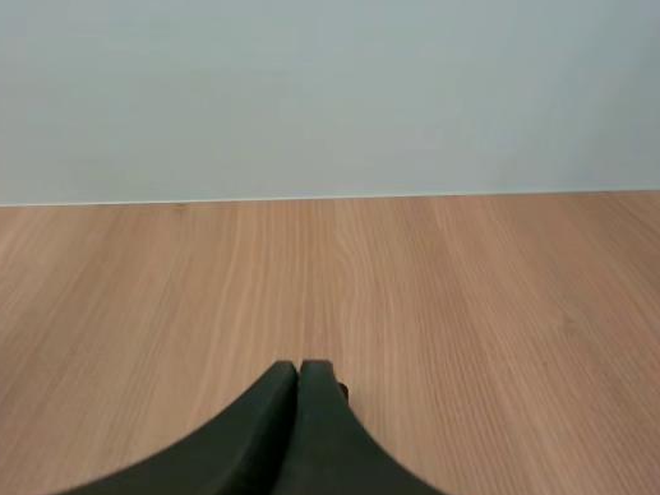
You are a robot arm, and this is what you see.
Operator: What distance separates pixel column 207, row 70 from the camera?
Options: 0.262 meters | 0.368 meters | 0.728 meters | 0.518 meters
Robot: 0.368 meters
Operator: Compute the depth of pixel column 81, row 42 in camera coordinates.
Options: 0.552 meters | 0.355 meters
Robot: 0.355 meters
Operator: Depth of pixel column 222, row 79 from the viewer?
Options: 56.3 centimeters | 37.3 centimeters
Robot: 37.3 centimeters
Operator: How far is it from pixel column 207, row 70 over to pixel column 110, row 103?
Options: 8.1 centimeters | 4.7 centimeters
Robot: 8.1 centimeters
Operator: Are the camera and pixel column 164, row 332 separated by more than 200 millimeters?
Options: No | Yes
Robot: Yes
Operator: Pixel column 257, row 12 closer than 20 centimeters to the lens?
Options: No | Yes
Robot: No
